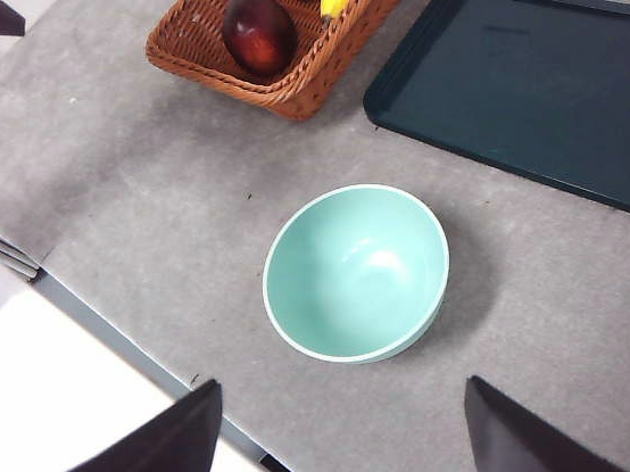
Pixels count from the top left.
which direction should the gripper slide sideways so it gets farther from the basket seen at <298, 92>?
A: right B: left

A: right

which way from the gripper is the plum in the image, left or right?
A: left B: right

A: left

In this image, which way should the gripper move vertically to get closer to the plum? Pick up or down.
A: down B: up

B: up

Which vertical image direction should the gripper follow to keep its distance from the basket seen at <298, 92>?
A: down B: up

A: down

